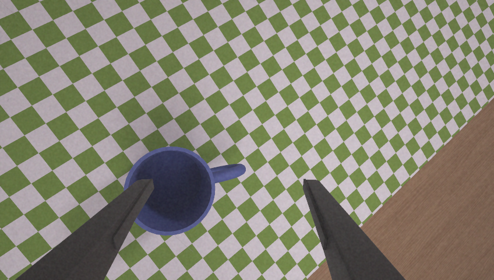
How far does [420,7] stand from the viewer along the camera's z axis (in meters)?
0.396

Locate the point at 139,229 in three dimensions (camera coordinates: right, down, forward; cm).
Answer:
(-11.0, 9.1, 27.2)

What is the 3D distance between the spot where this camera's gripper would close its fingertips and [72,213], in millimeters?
215

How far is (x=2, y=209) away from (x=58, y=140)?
7.6cm

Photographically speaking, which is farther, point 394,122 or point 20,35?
point 394,122

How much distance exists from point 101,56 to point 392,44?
0.375 m

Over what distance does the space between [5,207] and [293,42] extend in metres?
0.344

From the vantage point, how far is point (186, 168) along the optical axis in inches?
11.20

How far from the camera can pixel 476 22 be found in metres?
0.429

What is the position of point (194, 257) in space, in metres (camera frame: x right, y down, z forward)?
(-0.057, 0.127, 0.286)

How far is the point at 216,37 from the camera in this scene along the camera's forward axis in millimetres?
305

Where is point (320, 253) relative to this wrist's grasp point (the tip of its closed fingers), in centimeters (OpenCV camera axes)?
(10.0, 12.0, 20.9)

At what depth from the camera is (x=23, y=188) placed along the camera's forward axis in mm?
246

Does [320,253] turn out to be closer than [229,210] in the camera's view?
No

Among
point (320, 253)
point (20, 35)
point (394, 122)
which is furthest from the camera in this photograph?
point (394, 122)

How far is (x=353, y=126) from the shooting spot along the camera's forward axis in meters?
0.352

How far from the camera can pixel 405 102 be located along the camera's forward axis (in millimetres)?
379

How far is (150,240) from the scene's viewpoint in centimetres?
27.5

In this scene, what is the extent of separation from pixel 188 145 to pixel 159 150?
8.2 centimetres

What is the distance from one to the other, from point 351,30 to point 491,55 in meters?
0.269

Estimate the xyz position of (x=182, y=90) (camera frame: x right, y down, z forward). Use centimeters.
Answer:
(-7.1, -5.5, 29.1)

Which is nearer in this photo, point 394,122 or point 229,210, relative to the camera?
point 229,210

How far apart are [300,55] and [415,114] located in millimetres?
195

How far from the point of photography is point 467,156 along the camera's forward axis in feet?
5.144

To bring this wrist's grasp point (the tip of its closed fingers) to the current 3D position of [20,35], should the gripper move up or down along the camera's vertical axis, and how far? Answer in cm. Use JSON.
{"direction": "up", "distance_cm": 11.8}

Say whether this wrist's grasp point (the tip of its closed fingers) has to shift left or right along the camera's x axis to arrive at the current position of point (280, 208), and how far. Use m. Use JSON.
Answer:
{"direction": "right", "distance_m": 0.049}

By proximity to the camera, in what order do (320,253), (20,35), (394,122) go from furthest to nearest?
(394,122), (320,253), (20,35)
